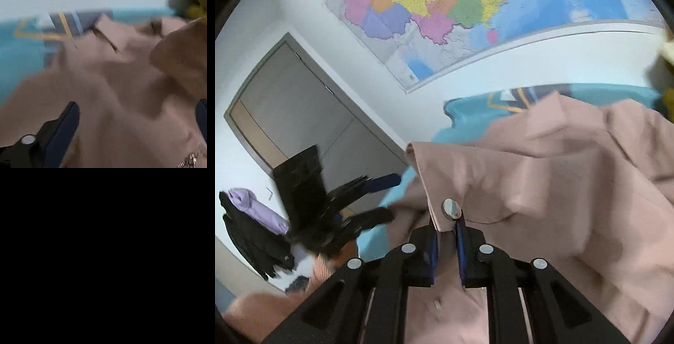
How much distance separates the camera from the dusty-pink jacket near <123, 88> (inches)? No need to be exact.
Answer:
Around 11 inches.
How far off is the point at <133, 55> from whoever took this picture (inches)? No need to be exact.
Answer:
Around 13 inches.
Let me check the distance from the dusty-pink jacket near <123, 88> to the point at <190, 114>. Measure in inches. No need to be exact.
Answer:
Around 4 inches.
Depth order question: does the point at <151, 101> come after the point at <48, 167> going away from the camera? (yes/no)
Answer:
Yes.
Please report the distance between the lens and the point at <100, 119>. Measure in inches. No need to be exact.
Answer:
Around 9 inches.
Tell me the distance from the viewpoint to the point at <190, 114>. Measure in inches. No need to be exact.
Answer:
Around 10 inches.
Let me know the depth of the point at <154, 100>. Measure in inches. No need to be exact.
Answer:
Around 10 inches.
I'd like to know the distance between the point at <87, 79> and the point at <154, 100>. Measure in inches. No need to be exact.
Answer:
Around 4 inches.
